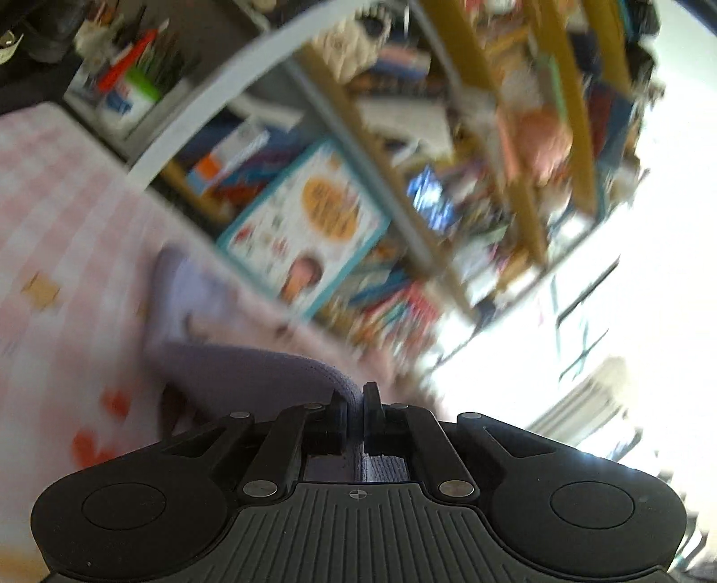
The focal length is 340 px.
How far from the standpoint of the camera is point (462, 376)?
1062 millimetres

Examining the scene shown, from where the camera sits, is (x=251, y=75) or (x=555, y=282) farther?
(x=555, y=282)

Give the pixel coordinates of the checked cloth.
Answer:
[67, 215]

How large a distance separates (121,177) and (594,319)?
2882 millimetres

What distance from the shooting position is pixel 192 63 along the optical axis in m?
0.464

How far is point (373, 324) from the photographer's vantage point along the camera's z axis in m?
0.922

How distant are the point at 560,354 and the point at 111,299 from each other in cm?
276.7

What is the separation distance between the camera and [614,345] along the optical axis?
110.79 inches

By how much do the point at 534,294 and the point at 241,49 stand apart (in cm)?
103.9

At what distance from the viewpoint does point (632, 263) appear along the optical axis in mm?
1909

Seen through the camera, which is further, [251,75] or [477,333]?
[477,333]

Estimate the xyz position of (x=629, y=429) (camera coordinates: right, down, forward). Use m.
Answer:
(3.111, 1.379, 2.737)

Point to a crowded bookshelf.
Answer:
(403, 179)

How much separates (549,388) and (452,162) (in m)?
2.780

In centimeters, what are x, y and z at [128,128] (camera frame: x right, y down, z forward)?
(-37.8, -29.8, 39.1)

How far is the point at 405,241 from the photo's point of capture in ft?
3.084

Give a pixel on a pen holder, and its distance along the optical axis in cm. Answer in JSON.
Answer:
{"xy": [130, 76], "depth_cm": 33.7}

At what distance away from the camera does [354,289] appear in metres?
0.831

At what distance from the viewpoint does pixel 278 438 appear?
0.267 ft

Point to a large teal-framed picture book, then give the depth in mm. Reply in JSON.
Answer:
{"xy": [309, 224], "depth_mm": 597}

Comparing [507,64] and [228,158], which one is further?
[507,64]
